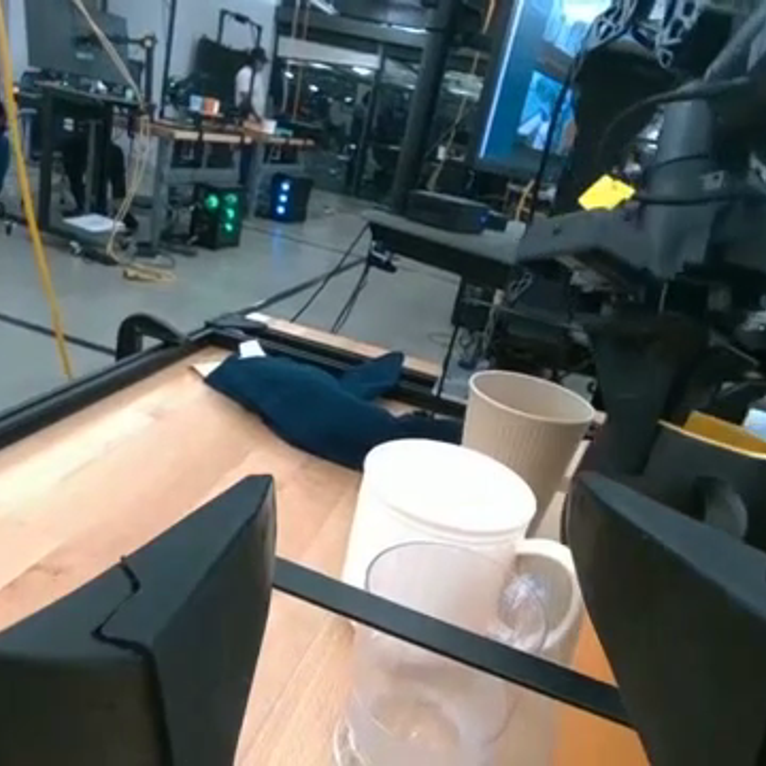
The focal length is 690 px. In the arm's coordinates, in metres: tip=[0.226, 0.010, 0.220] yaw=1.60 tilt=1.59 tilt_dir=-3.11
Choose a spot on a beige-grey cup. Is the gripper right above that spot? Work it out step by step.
Beige-grey cup: pixel (530, 435)
Going straight down, the gripper lands: below the image
Offset right in the image ≈ 0.106 m
Offset up in the image ≈ 0.275 m
Image right, in the arm's axes = (cos(yaw), sin(yaw)) = (cos(1.60), sin(1.60)) = (-0.029, 1.000)
Image up, in the arm's axes = (-sin(yaw), cos(yaw)) = (-1.000, -0.029)
Move = offset right × image right + offset up × image up = 0.106 × (-0.029, 1.000) + 0.275 × (-1.000, -0.029) = (-0.278, 0.098) m
New position = tip + move = (0.226, 0.010) + (-0.278, 0.098) = (-0.052, 0.108) m
Length of the move = √((-0.278)² + 0.098²) = 0.295 m
Lined up (within 0.02 m)? 0.295 ≥ 0.02, so no
